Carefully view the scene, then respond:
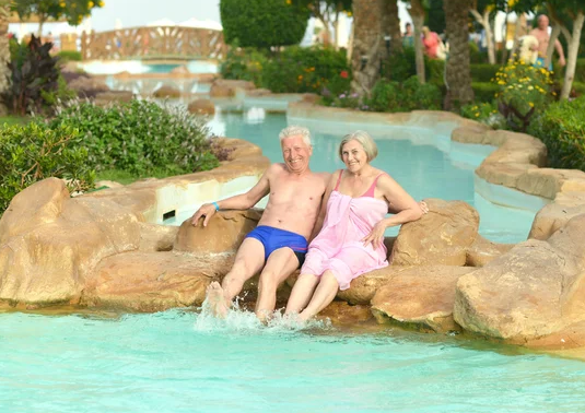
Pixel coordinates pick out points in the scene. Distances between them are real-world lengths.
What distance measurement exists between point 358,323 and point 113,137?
5.68 meters

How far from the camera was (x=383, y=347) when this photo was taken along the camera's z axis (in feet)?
19.3

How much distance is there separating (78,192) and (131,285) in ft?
7.61

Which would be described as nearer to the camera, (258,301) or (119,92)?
(258,301)

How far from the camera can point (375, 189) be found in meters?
6.64

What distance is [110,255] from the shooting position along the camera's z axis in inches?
277

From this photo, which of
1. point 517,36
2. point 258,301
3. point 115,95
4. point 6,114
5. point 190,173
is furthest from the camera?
point 517,36

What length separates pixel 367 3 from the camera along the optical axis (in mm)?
21417

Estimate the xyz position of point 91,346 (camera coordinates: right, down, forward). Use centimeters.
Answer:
(-134, 94, 602)

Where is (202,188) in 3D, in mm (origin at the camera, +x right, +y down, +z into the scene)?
(-996, -200, 10010)

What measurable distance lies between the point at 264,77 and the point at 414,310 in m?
24.9

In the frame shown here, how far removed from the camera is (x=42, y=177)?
8.28m

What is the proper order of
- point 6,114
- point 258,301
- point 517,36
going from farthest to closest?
point 517,36 → point 6,114 → point 258,301

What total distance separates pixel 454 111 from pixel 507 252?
47.8 ft

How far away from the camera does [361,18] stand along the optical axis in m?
21.7

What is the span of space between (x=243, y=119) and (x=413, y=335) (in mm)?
18024

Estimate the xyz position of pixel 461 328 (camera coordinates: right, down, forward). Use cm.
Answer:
(112, 81, 596)

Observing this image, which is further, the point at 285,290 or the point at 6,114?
the point at 6,114

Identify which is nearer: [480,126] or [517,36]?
[480,126]

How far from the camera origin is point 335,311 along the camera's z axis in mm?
6499

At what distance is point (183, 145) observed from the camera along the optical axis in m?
11.4

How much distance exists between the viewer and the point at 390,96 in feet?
68.8

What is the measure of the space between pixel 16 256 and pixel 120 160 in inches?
177
